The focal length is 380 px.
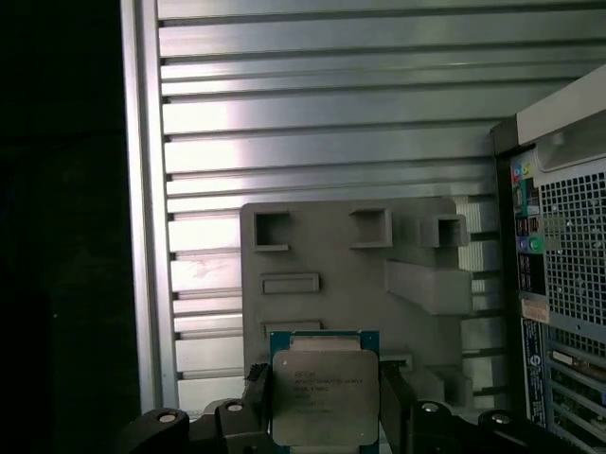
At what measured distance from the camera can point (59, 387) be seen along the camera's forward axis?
3.896 feet

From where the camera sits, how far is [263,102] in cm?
38.1

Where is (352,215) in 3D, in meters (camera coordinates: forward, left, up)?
(0.374, -0.051, 0.017)

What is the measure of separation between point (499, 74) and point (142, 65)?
0.37m

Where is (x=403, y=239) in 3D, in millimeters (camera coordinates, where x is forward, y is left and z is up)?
(377, -102, -8)

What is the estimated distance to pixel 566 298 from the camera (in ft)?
1.01

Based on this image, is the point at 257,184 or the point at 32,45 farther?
the point at 32,45

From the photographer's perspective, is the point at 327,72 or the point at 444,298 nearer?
the point at 444,298

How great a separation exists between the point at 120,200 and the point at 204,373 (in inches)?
38.61

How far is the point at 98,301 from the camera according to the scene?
119.1cm

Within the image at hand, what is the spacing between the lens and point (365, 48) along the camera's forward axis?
1.266 feet

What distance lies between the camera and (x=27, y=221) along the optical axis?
1.19 meters

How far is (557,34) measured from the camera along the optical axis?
389mm

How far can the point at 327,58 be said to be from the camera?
38.5cm

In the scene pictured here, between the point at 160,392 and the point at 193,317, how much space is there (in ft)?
0.27

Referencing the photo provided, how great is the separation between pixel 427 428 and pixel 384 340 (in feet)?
0.93

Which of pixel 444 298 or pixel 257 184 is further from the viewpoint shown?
pixel 257 184

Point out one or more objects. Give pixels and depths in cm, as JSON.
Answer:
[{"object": "grey fixture block", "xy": [331, 256], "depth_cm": 37.3}, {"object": "cpu", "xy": [324, 395], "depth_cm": 15.0}, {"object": "open computer case", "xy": [568, 246], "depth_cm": 30.1}, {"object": "slatted metal table", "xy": [331, 95], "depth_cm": 38.4}]
